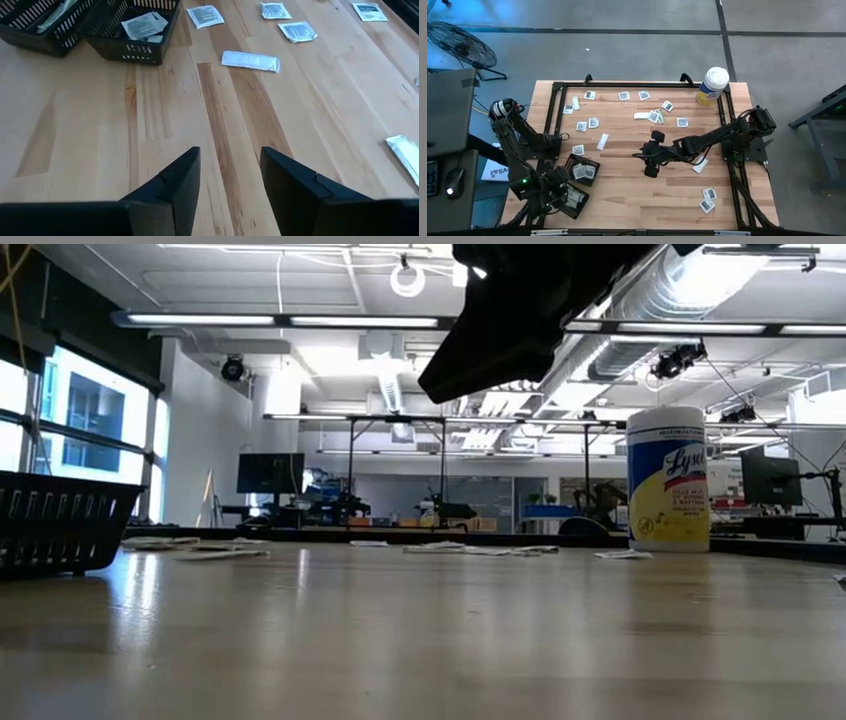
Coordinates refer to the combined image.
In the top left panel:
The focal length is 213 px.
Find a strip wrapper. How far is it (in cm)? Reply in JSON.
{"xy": [251, 61], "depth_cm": 32.3}
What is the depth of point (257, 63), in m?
0.322
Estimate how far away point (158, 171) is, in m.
0.232
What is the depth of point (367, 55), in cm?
34.6
